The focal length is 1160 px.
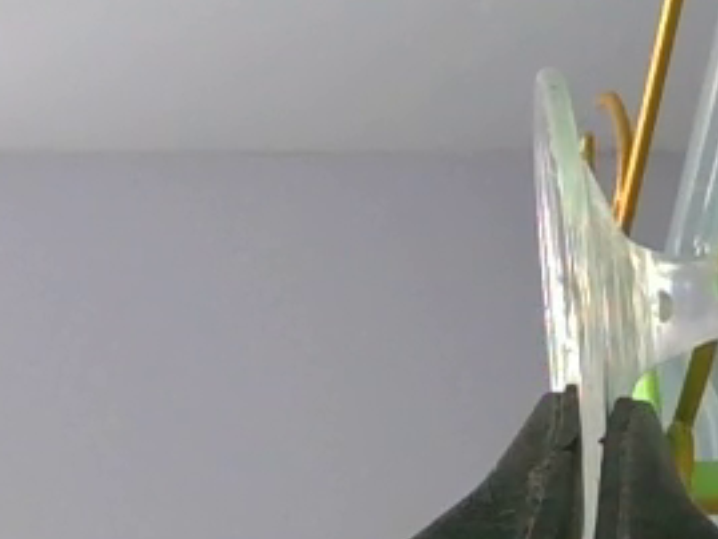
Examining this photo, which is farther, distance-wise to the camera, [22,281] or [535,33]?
[22,281]

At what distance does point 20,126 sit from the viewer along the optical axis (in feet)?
2.930

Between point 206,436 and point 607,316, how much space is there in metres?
0.731

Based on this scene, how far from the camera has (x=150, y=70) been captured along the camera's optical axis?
32.53 inches

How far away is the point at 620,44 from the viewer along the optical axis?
0.787m

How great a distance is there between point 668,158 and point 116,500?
48.6cm

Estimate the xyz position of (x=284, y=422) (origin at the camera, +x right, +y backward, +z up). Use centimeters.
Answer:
(-4.8, -85.6, -10.9)

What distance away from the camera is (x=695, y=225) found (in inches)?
23.80

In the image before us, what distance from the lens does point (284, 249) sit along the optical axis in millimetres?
900

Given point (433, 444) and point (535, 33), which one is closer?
point (535, 33)

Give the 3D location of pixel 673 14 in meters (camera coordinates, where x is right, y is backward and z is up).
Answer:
(0.071, -0.256, 0.058)

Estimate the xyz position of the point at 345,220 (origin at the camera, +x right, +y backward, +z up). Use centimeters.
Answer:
(-0.6, -90.9, 3.7)

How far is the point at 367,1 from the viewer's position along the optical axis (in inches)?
29.66

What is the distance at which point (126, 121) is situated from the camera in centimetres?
88.3

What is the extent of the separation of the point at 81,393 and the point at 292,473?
15.4 centimetres

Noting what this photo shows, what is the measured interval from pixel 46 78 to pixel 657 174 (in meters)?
0.457

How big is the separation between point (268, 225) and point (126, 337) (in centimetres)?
12.7

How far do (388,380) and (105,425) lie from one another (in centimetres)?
19.3

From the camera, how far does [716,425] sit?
1.846 ft

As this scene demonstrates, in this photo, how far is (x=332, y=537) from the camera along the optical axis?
828 millimetres
